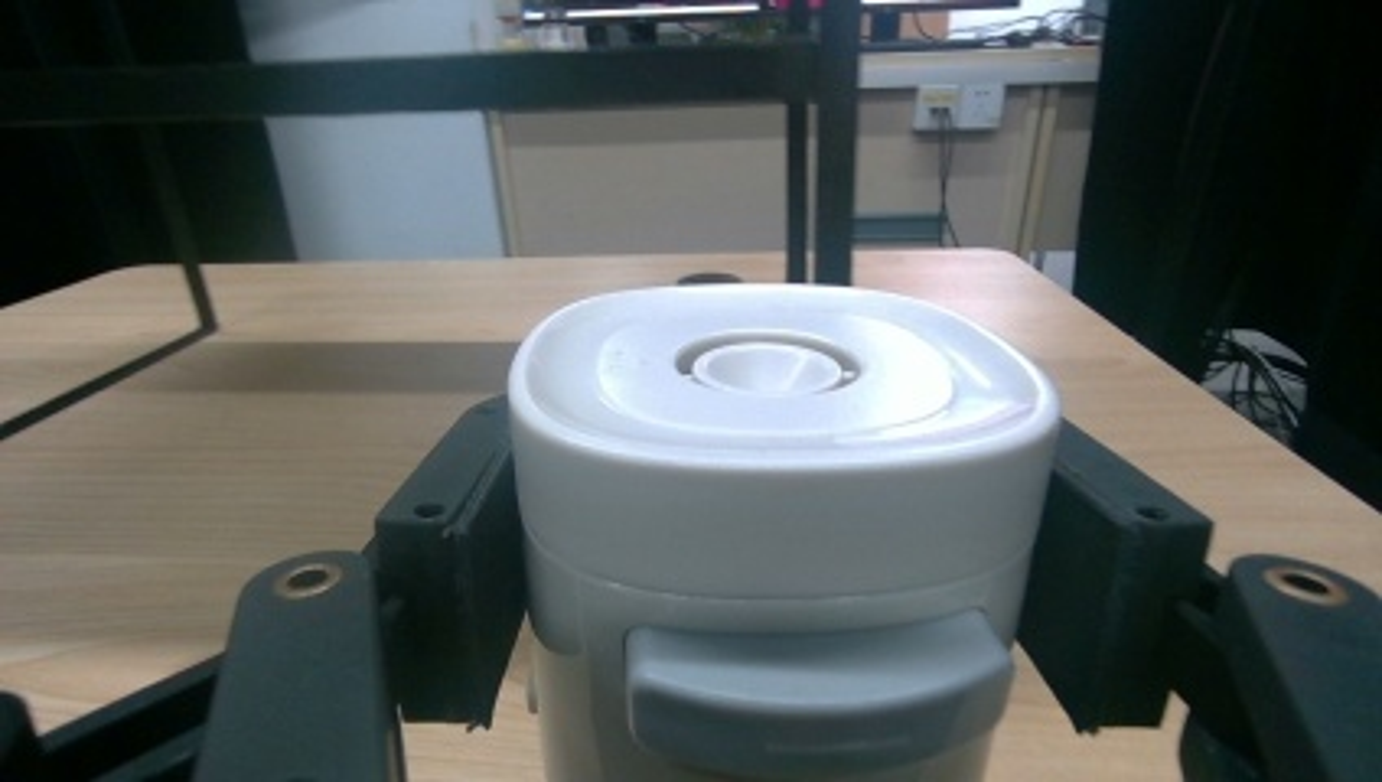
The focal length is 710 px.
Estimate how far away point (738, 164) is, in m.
1.58
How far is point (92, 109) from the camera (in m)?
0.24
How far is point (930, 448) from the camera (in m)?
0.06
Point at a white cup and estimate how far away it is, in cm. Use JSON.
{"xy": [783, 539], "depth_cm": 6.1}
